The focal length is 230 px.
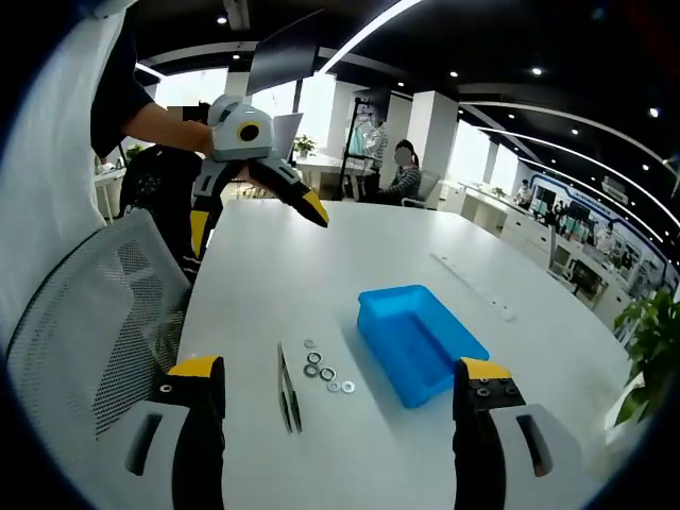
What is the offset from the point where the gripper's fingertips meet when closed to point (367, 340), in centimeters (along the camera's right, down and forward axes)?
(3.1, 4.9, 16.8)

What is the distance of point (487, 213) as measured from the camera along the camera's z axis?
286.0 centimetres

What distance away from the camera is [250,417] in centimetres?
17.3

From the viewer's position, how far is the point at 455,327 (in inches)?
10.99

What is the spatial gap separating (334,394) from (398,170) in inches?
93.11

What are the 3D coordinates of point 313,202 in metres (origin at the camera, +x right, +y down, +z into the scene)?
(-0.034, -0.070, 0.267)

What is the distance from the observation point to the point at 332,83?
3.448 metres

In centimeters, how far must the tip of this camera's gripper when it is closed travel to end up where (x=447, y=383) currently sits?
14.0

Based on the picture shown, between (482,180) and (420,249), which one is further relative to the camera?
(482,180)

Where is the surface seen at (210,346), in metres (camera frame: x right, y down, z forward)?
(-0.167, 0.111, 0.236)

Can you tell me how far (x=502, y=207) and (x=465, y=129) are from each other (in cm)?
305.6

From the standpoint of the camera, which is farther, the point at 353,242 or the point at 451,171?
the point at 451,171

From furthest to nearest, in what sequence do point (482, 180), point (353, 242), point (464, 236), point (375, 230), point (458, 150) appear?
1. point (482, 180)
2. point (458, 150)
3. point (464, 236)
4. point (375, 230)
5. point (353, 242)

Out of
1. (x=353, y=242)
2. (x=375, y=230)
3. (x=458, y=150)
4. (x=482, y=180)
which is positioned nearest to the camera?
(x=353, y=242)

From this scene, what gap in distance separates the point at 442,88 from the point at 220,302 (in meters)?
4.821

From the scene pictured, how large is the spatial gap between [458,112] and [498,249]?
492.2cm

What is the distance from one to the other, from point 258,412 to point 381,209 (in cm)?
86.0

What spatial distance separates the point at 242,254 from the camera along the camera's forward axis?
0.445 m

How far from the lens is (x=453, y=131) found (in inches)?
144.12

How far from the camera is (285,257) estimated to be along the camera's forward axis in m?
0.461

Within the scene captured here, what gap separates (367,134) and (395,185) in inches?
24.55

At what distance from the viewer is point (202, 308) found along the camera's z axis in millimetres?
289

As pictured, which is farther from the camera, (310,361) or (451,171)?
(451,171)

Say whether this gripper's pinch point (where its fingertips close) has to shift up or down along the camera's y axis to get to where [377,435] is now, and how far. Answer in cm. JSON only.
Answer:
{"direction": "down", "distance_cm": 11.9}

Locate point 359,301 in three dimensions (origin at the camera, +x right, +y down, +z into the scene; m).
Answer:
(0.024, 0.056, 0.299)

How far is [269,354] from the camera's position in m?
0.251

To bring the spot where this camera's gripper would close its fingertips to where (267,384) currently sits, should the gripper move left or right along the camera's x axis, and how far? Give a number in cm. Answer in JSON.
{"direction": "left", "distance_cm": 8.7}
